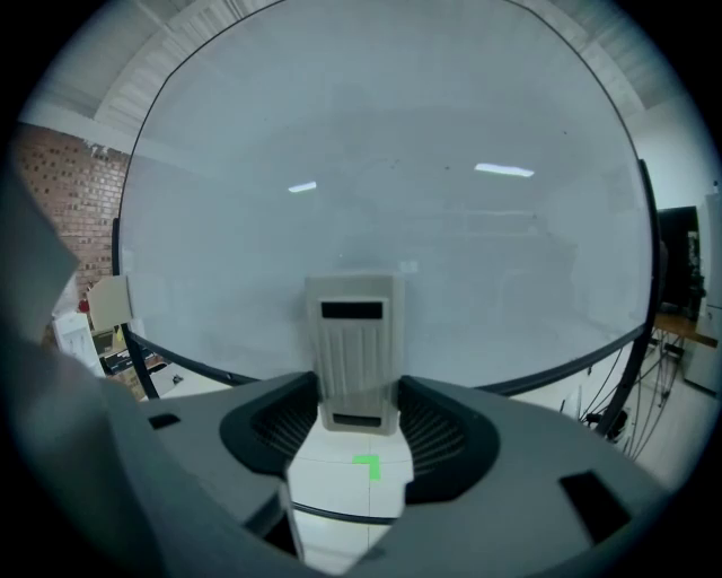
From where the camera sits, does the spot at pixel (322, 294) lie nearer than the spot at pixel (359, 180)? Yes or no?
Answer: yes
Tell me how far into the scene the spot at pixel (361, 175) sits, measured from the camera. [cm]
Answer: 12.0 centimeters
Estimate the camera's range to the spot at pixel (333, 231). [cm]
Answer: 13.0 centimeters
